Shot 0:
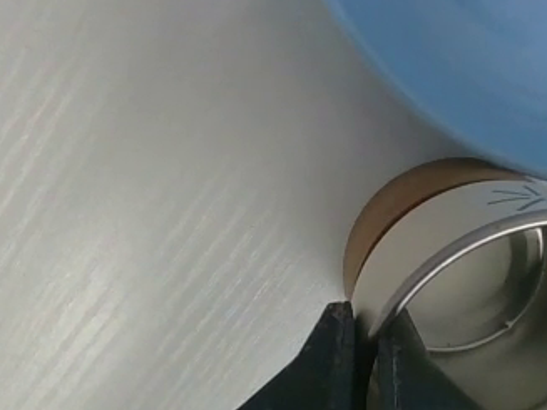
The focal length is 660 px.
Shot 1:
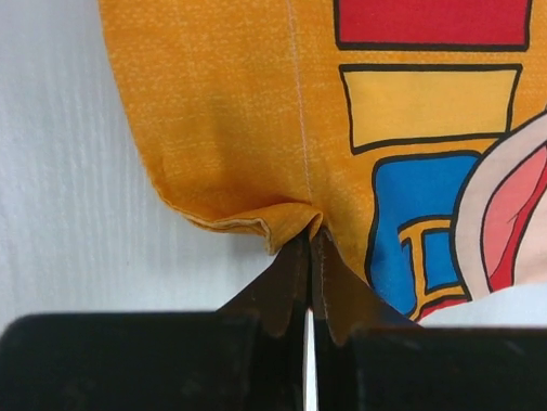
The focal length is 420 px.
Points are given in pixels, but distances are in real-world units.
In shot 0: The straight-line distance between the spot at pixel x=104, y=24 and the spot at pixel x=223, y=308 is three inches.
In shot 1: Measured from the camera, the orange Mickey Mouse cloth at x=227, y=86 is five inches away.
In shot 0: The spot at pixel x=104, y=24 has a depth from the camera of seven inches.
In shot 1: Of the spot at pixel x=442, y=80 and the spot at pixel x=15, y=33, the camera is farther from the spot at pixel x=442, y=80.
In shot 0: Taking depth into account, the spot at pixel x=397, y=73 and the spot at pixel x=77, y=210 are four inches apart.
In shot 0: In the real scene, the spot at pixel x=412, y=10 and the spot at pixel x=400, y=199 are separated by two inches, point to point.
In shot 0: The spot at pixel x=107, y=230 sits eight inches from the camera.
